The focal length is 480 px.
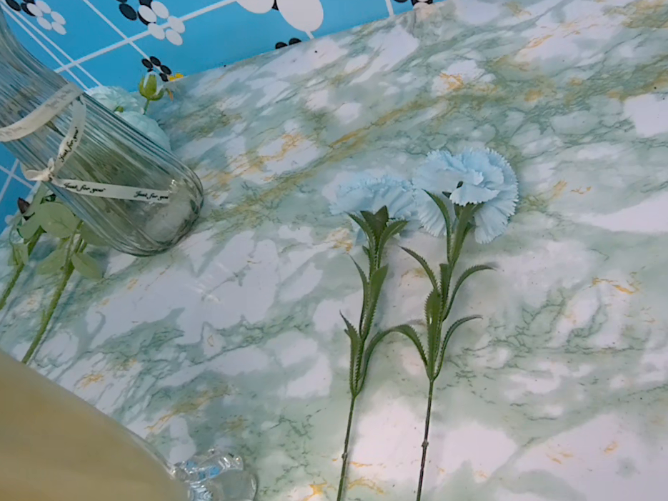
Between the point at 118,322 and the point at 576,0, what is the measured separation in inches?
20.14

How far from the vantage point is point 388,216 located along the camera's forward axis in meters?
0.349

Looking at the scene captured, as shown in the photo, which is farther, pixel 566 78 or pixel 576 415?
pixel 566 78

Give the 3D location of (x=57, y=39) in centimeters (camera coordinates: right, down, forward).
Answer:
(-35.9, -26.1, 75.7)

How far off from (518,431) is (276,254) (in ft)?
0.832

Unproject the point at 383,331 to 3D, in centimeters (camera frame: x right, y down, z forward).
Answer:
(3.7, 5.2, 32.9)

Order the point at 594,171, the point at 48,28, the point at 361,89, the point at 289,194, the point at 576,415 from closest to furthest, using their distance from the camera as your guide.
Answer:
1. the point at 576,415
2. the point at 594,171
3. the point at 289,194
4. the point at 361,89
5. the point at 48,28

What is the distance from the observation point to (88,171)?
1.510 ft

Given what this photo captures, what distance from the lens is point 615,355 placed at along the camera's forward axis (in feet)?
0.802

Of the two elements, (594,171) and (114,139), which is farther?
(114,139)

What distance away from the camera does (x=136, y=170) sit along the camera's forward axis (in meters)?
0.485

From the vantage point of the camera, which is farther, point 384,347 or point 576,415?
point 384,347

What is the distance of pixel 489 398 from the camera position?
269 mm

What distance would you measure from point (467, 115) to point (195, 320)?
0.943 feet

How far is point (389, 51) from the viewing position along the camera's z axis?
0.530m

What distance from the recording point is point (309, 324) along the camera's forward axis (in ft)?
1.217

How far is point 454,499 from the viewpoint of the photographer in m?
0.249

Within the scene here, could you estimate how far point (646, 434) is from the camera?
0.709 ft

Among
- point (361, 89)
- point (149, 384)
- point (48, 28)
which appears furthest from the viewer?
point (48, 28)

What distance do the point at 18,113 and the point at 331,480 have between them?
0.352m

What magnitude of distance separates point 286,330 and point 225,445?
0.086 m

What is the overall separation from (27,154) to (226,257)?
163mm

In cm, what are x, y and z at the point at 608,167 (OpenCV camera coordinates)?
(19.6, -5.6, 31.4)
